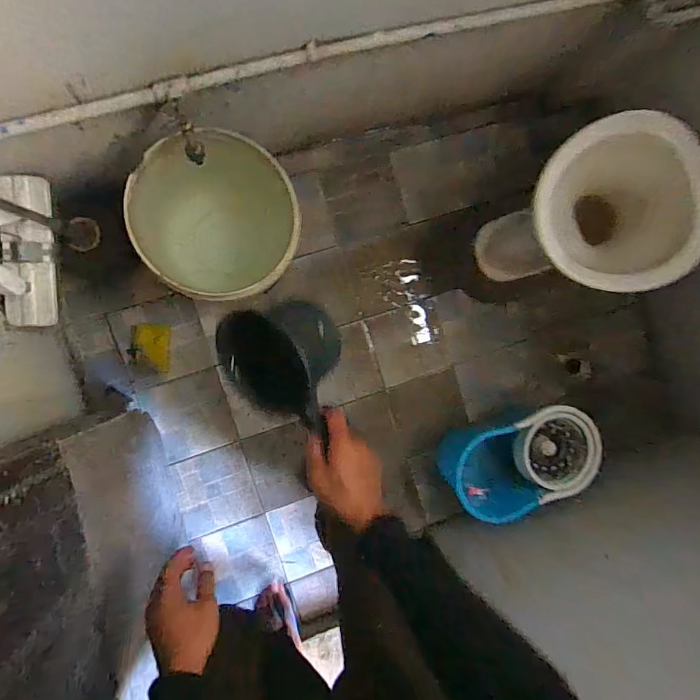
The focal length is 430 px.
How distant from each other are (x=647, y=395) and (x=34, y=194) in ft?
4.993

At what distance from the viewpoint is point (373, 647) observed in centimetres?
56.8

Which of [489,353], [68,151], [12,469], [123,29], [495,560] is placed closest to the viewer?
[12,469]

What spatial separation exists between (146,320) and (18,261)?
0.943 feet

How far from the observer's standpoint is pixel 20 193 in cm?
80.6

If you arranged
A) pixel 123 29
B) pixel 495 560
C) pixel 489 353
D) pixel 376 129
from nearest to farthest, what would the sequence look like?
pixel 123 29, pixel 495 560, pixel 376 129, pixel 489 353

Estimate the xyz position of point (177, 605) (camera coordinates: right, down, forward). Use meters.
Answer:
(-0.209, 0.310, 0.524)

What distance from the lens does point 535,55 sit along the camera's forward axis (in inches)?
41.76

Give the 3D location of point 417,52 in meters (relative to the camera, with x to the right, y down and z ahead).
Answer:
(0.162, -0.716, 1.039)

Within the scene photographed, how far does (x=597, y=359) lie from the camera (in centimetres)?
130.5

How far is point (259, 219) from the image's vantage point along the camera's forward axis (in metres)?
1.003

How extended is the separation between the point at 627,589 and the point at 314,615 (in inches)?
29.42

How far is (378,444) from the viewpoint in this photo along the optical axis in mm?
1216

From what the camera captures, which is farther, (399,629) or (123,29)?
(123,29)

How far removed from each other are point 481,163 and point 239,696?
1300mm

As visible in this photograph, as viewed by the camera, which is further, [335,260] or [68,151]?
[335,260]

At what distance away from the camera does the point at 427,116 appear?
115.5cm

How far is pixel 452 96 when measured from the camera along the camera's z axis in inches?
44.55

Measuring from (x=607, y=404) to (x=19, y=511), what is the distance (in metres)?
1.435

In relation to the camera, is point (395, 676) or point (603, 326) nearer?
point (395, 676)

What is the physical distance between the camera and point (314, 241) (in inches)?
45.49

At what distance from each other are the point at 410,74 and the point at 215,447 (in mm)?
1066

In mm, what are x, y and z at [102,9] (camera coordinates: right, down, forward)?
(-364, -501, 635)
